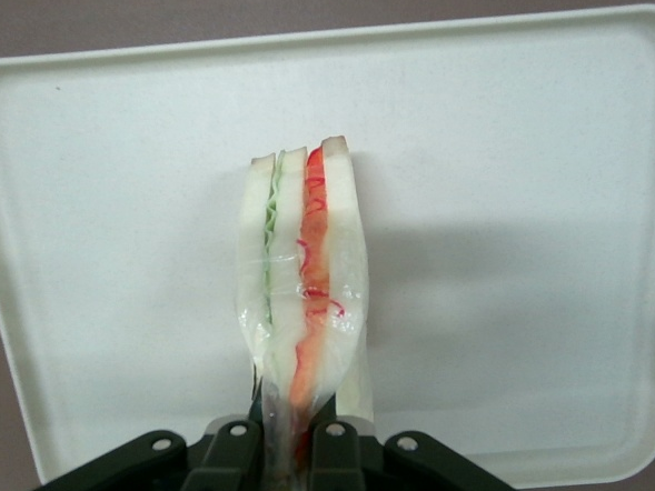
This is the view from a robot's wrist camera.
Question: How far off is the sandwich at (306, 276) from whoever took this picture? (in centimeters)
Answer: 15 cm.

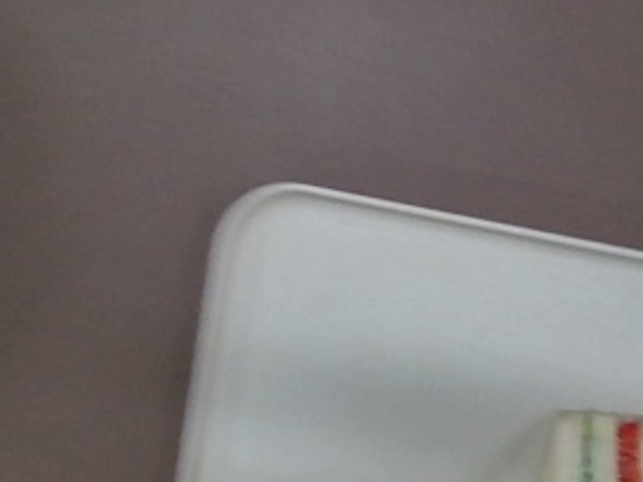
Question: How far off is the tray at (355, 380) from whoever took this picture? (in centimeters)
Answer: 41 cm.

